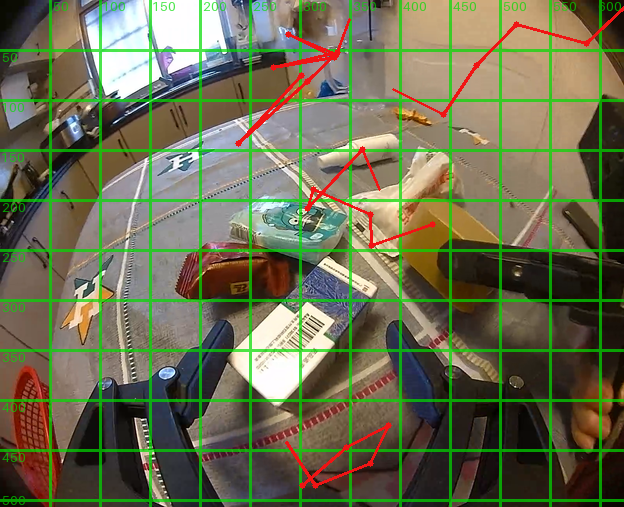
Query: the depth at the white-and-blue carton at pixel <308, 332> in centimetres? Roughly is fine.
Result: 11 centimetres
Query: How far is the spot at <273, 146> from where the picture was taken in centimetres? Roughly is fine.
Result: 31 centimetres
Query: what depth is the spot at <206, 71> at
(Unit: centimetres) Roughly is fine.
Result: 124 centimetres
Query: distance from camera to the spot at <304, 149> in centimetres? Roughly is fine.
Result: 29 centimetres
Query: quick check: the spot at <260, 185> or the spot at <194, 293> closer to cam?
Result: the spot at <194, 293>
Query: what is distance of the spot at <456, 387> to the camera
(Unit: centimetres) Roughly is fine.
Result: 6 centimetres
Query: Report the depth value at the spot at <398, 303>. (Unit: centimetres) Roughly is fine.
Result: 15 centimetres
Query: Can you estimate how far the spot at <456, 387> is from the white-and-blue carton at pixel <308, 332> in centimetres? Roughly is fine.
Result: 7 centimetres
